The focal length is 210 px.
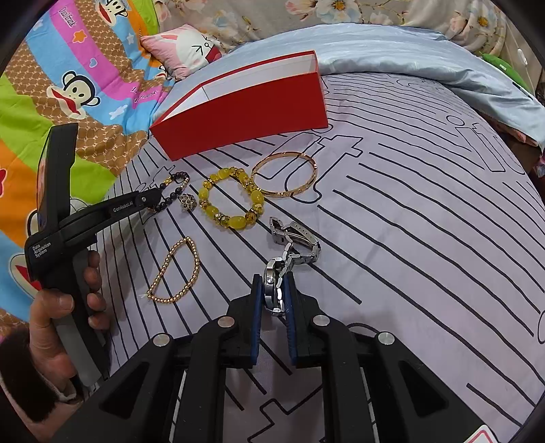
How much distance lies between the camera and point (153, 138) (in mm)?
409

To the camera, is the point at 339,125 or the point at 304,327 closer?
the point at 304,327

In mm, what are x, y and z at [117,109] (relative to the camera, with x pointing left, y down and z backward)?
(472, -361, -429)

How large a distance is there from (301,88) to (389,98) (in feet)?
0.463

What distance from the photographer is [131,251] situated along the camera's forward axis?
19.5 cm

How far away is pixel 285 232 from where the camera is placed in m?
0.141

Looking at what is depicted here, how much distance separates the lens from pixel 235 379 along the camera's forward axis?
10.0 cm

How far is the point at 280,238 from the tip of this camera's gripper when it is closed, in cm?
3.3

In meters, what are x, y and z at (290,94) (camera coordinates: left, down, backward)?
(-0.017, -0.135, -0.181)

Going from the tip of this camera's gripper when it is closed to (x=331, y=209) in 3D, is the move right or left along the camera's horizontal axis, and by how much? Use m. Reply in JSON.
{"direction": "right", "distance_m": 0.041}

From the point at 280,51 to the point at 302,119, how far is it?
50.1 centimetres

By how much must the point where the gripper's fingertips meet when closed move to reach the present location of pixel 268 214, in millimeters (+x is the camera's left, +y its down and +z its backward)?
(5, -48, -36)

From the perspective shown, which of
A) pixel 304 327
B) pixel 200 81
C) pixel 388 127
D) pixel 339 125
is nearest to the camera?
pixel 304 327

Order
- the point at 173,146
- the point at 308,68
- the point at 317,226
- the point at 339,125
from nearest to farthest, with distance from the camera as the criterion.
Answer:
the point at 317,226 → the point at 339,125 → the point at 173,146 → the point at 308,68

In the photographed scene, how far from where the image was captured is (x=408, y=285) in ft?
0.333

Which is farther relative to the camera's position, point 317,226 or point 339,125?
point 339,125

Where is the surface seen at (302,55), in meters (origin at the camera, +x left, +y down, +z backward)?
(-0.049, -0.294, -0.265)

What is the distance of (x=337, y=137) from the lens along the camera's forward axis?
0.634ft

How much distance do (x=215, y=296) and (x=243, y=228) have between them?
0.189 feet

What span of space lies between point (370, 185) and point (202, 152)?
21.4 centimetres

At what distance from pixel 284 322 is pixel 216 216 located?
10.4 cm

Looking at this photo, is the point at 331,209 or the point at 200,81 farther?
the point at 200,81

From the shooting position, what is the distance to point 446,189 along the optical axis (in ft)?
0.400

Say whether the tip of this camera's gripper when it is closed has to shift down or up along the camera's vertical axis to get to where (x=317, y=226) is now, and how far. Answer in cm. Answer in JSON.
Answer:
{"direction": "up", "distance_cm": 3.9}

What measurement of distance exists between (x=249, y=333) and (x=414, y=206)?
0.134 m

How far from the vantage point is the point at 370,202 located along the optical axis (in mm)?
140

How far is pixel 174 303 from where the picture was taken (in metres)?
0.144
